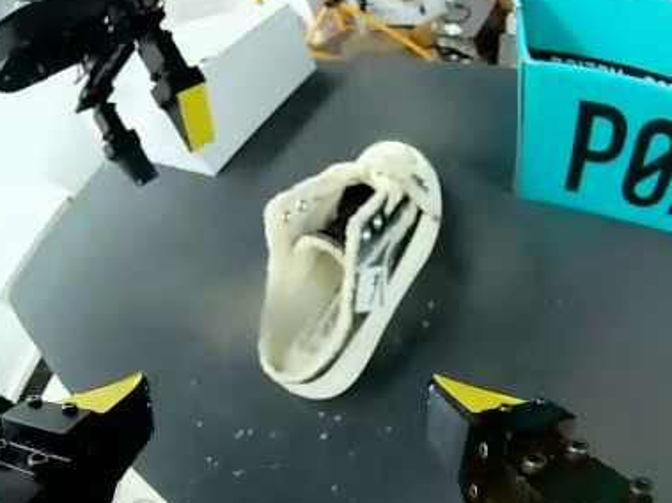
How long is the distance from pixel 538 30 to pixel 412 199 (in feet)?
1.194

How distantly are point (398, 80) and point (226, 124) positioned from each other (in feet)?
0.878

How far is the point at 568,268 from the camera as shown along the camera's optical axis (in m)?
0.291

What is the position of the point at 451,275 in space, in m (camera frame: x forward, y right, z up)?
(0.324, 0.103, -0.021)

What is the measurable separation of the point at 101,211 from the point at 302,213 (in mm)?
476

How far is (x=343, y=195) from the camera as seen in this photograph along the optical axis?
328 millimetres

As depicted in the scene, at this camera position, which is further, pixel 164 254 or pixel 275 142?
pixel 275 142

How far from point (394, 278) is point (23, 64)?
320 millimetres

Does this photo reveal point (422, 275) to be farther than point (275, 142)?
No

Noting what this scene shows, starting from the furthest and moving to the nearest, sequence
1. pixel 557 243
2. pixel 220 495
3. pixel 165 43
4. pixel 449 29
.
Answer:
pixel 449 29 → pixel 557 243 → pixel 220 495 → pixel 165 43

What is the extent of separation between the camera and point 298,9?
2.058m

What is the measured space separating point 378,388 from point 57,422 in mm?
255

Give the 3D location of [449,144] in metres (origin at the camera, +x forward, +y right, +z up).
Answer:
(0.417, 0.136, 0.125)

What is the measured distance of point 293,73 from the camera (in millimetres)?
581

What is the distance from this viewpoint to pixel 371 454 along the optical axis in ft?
0.837

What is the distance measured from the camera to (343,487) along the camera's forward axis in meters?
0.244

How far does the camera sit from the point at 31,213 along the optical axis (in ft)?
3.480

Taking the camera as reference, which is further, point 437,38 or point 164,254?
point 437,38

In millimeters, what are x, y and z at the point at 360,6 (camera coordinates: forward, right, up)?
(2241, 224, 1729)

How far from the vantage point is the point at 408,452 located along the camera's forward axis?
249mm

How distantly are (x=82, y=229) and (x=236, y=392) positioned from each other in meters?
0.478

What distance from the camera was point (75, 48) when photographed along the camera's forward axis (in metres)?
0.174

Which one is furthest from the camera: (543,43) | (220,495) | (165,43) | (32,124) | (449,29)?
(449,29)
